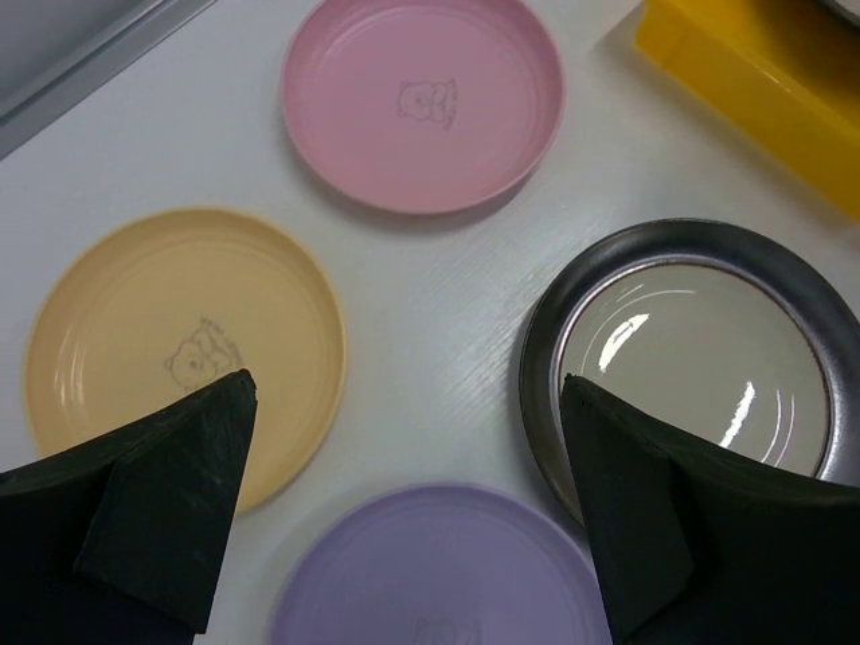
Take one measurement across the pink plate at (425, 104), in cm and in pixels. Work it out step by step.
True span ~ 19.4 cm
Opposite edges: (284, 106), (562, 106)
Span in the image = 562 - 284 = 278 px
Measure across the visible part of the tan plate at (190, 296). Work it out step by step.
True span ~ 19.6 cm
Opposite edges: (44, 306), (342, 391)
Span in the image = sqrt((342 - 44)**2 + (391 - 306)**2) = 310 px
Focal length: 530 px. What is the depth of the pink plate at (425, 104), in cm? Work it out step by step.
Depth = focal length * true span / span in the image = 530 * 19.4 / 278 = 37.0 cm
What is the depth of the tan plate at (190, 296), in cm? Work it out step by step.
Depth = focal length * true span / span in the image = 530 * 19.6 / 310 = 33.5 cm
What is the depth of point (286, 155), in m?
0.38
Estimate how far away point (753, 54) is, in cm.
34.2
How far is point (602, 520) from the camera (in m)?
0.11
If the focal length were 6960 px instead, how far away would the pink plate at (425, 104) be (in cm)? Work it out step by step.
Depth = focal length * true span / span in the image = 6960 * 19.4 / 278 = 485.7 cm
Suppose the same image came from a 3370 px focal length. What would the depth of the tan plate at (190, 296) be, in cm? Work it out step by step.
Depth = focal length * true span / span in the image = 3370 * 19.6 / 310 = 213.1 cm
